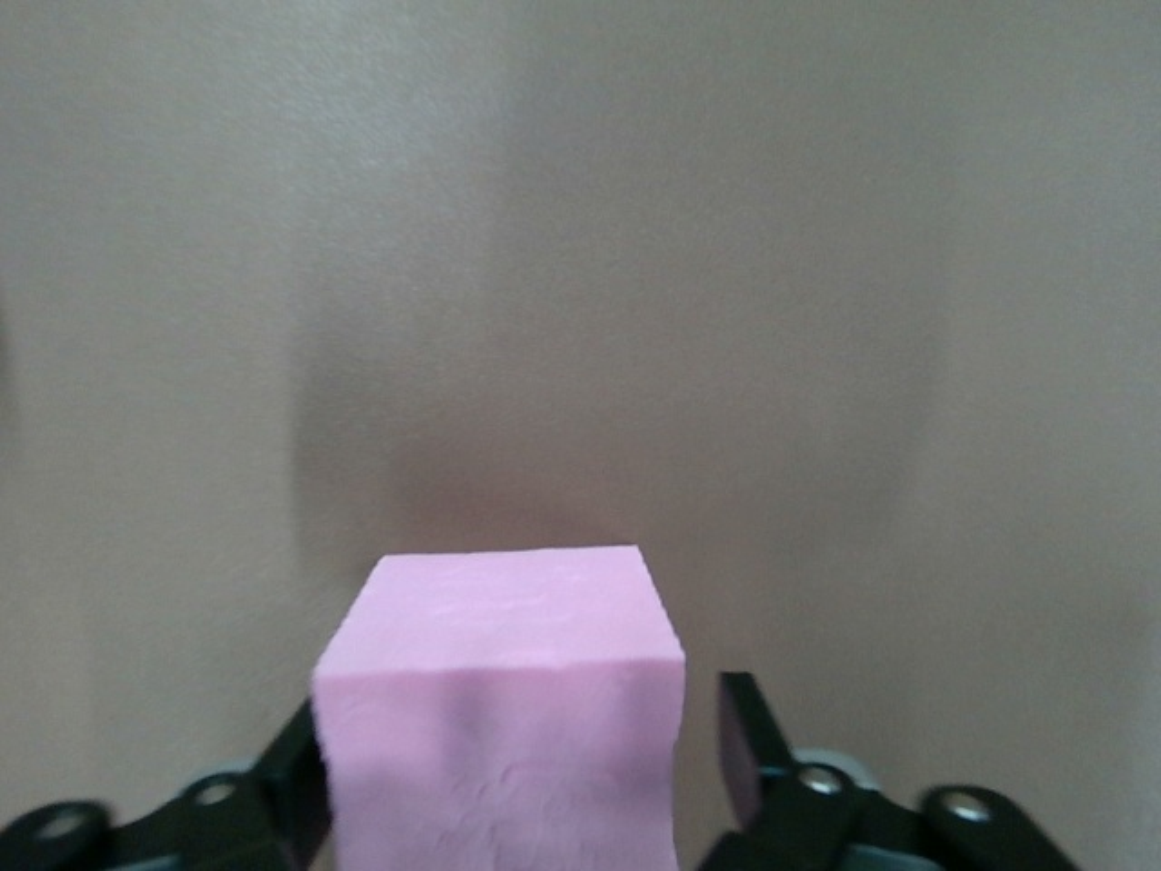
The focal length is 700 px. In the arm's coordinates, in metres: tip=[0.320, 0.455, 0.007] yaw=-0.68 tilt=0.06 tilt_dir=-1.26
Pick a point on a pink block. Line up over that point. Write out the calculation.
Pink block: pixel (497, 694)
Spot straight below the gripper: (538, 693)
Error right in the image ≈ -0.005 m
Error up in the image ≈ 0.025 m
Image right, in the arm's axes = (cos(yaw), sin(yaw)) = (cos(-0.68), sin(-0.68)) = (0.778, -0.629)
Image up, in the arm's axes = (-sin(yaw), cos(yaw)) = (0.629, 0.778)
Move = error right * image right + error up * image up = -0.005 * (0.778, -0.629) + 0.025 * (0.629, 0.778) = (0.012, 0.023) m
Target = tip + move = (0.320, 0.455) + (0.012, 0.023) = (0.332, 0.478) m
Distance to move = sqrt(0.012^2 + 0.023^2) = 0.026 m
Lined up before the move (within 0.02 m)? 0.026 >= 0.02, so no
